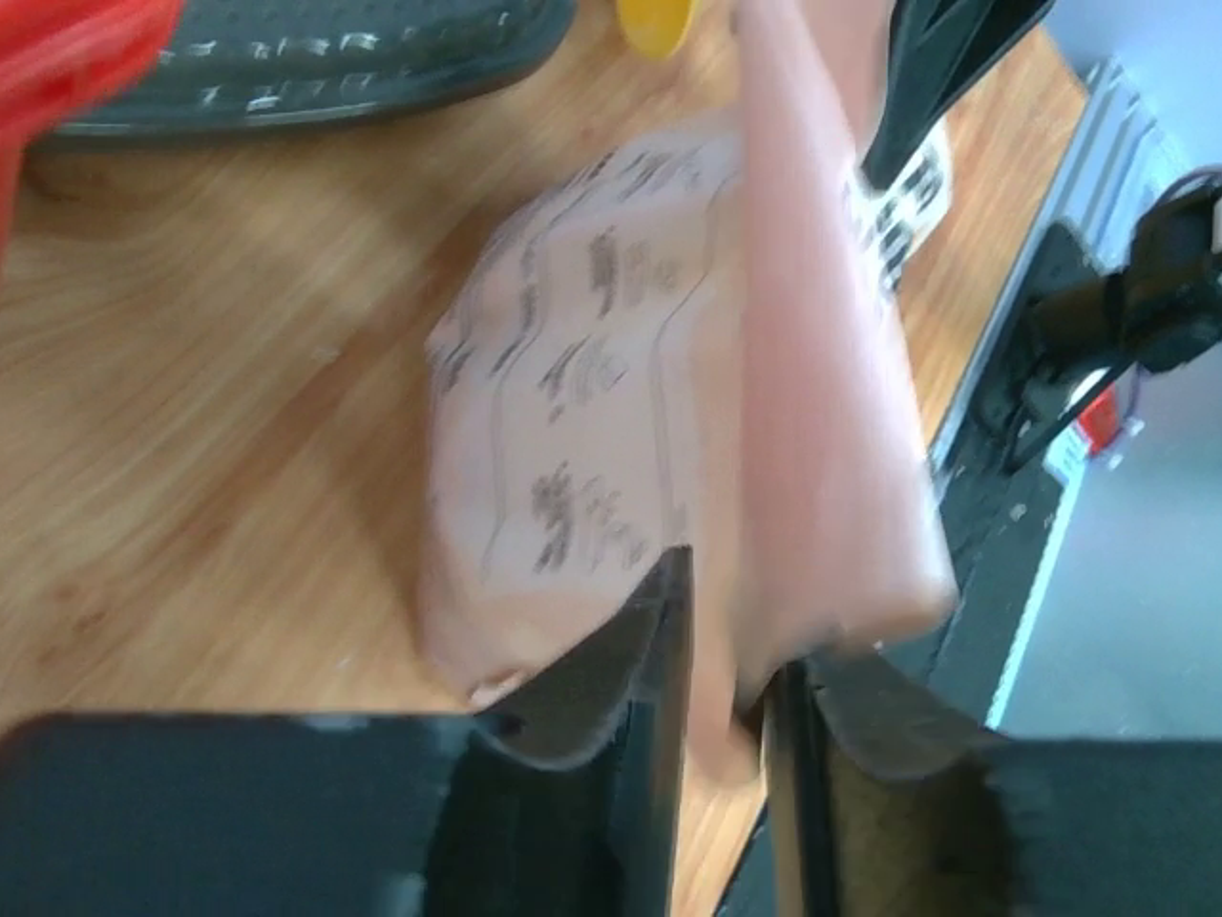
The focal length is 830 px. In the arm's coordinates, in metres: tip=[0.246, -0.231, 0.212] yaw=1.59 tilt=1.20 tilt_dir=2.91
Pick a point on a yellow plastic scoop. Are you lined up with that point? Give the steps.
Yellow plastic scoop: pixel (653, 42)
Where the gripper would land if lowered straight down: (549, 591)
Gap right in the picture ~ 0.065 m
Gap up in the picture ~ 0.260 m
Picture right, in the arm's axes = (cos(yaw), sin(yaw)) = (cos(1.59), sin(1.59)) = (-0.019, 1.000)
Picture up, in the arm's axes = (-sin(yaw), cos(yaw)) = (-1.000, -0.019)
Move = gap right * picture right + gap up * picture up = 0.065 * (-0.019, 1.000) + 0.260 * (-1.000, -0.019) = (-0.261, 0.060) m
Goal = tip + move = (0.246, -0.231) + (-0.261, 0.060) = (-0.015, -0.171) m
Length of the move = sqrt((-0.261)**2 + 0.060**2) = 0.268 m
Lined up (within 0.02 m)? 0.268 >= 0.02, so no
